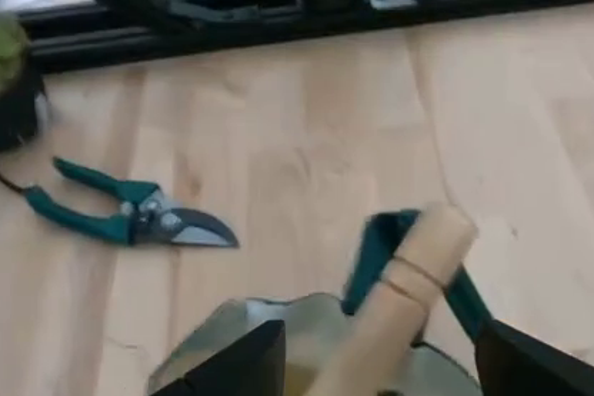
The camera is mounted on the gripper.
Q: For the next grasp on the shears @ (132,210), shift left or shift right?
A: Pretty sure it's left.
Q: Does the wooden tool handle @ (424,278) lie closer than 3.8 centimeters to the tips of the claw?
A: Yes.
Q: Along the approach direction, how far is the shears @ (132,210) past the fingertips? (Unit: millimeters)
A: 219 millimeters forward.
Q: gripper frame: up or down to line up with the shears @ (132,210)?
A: Move down.
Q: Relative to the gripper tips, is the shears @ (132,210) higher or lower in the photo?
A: The shears @ (132,210) is higher in the photo.
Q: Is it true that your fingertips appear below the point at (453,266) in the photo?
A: Yes.
